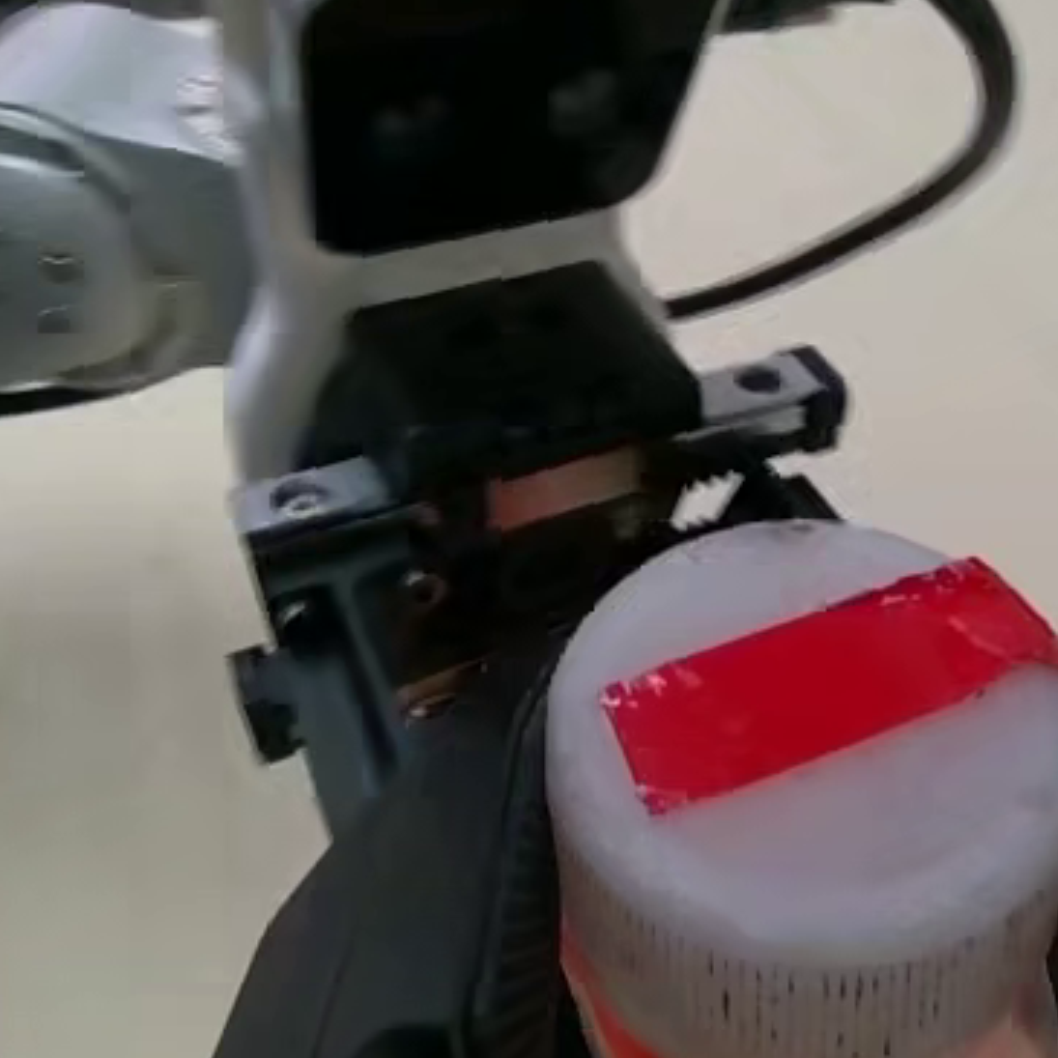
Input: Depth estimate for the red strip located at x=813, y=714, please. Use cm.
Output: 7.7
